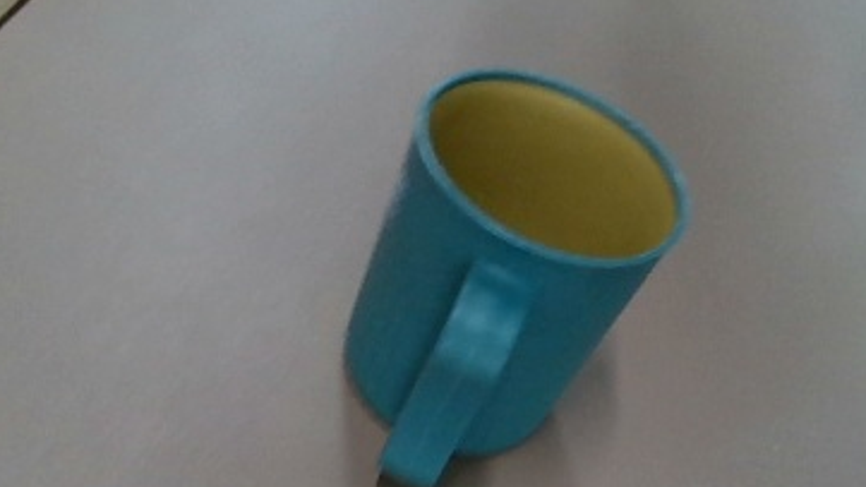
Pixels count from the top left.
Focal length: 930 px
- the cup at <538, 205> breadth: 6.9cm
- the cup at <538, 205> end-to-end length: 11.9cm
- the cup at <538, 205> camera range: 30.5cm
